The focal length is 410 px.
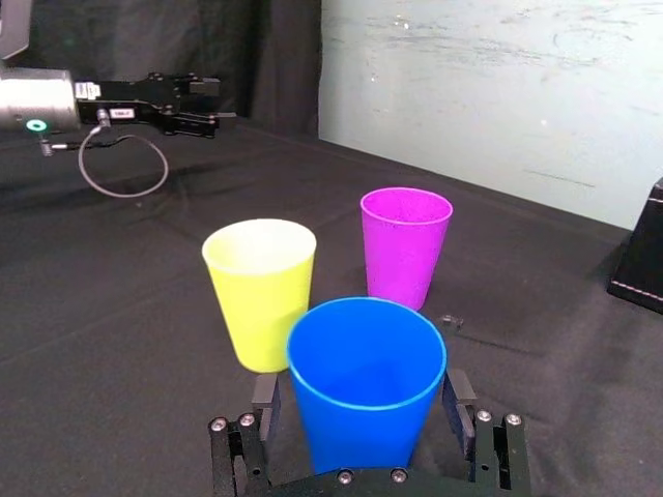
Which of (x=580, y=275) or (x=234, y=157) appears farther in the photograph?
(x=234, y=157)

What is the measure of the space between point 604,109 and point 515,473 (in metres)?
0.678

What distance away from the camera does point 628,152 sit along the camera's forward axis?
0.622m

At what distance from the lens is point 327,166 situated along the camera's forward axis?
1.996 feet

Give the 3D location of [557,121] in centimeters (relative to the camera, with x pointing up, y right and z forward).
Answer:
(22.4, 37.3, 68.0)

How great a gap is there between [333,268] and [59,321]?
215 mm

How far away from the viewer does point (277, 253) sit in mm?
265

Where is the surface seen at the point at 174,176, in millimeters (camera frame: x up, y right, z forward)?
(109, -223, 563)

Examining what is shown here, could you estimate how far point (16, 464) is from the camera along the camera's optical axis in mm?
203

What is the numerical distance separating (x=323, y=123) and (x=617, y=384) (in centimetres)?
97.6

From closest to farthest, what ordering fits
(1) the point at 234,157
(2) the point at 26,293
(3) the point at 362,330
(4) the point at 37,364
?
(3) the point at 362,330 → (4) the point at 37,364 → (2) the point at 26,293 → (1) the point at 234,157

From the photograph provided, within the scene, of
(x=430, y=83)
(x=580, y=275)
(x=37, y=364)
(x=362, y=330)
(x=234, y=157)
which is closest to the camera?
(x=362, y=330)

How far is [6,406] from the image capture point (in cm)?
23.3

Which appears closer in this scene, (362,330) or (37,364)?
(362,330)

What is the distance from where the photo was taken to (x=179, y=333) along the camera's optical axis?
0.288 m

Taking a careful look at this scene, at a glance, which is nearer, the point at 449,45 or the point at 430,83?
the point at 449,45

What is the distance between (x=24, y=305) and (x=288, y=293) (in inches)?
9.27

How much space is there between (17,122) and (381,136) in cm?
73.9

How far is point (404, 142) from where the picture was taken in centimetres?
92.5

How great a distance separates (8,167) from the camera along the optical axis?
58.3cm

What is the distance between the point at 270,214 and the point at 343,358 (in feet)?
0.938

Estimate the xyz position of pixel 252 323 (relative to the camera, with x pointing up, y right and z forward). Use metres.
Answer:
(-0.038, -0.047, 0.228)

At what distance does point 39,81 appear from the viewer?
1.203ft
